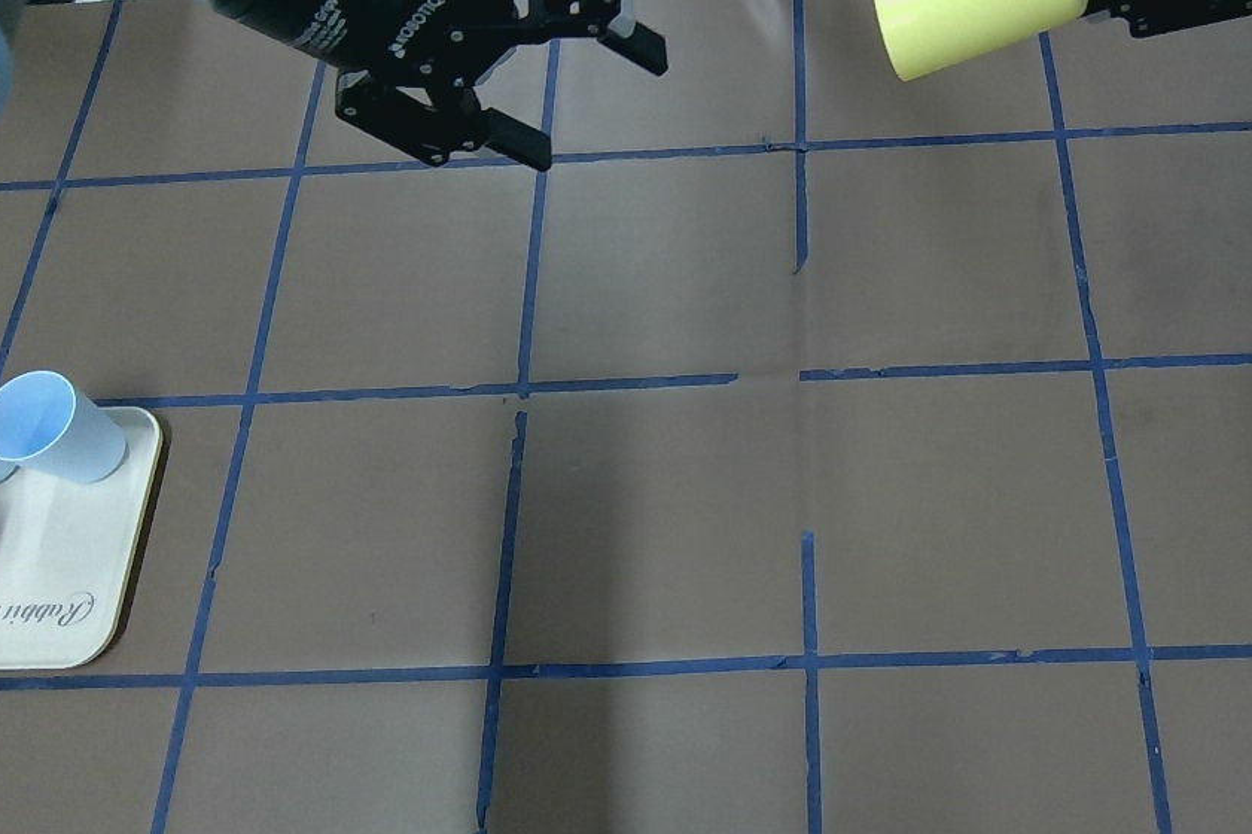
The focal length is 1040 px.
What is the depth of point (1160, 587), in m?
0.80
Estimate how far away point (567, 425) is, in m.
0.88
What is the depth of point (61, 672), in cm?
80.8
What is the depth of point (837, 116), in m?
0.99
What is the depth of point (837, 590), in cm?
80.4
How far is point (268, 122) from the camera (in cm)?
103.3
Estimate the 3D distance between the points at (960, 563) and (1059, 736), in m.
0.14
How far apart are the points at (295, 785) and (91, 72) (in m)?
0.78
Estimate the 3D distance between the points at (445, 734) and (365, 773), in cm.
6.3
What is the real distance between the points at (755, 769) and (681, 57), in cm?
67.3
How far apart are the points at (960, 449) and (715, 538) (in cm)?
21.2
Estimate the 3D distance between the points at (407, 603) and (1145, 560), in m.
0.58
